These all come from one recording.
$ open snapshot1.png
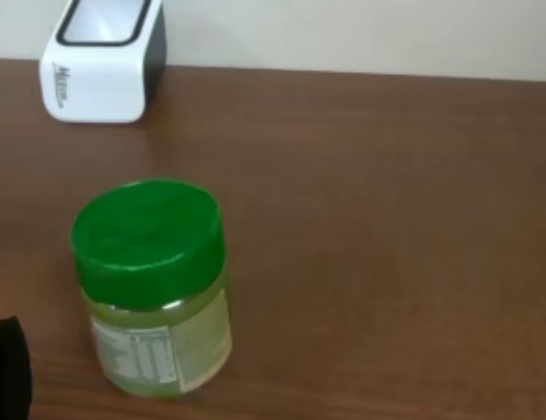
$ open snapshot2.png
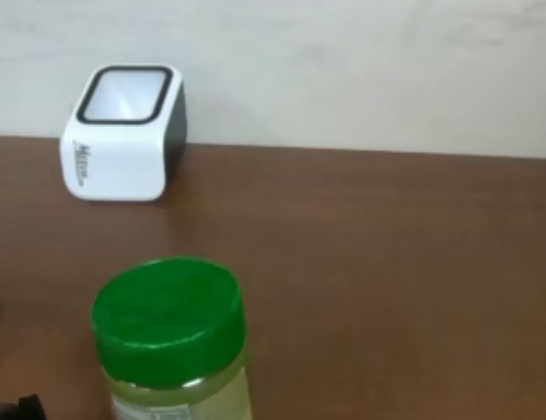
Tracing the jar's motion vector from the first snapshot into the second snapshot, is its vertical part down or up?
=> down
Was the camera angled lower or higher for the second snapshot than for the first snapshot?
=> higher
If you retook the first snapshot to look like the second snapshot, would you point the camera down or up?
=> up
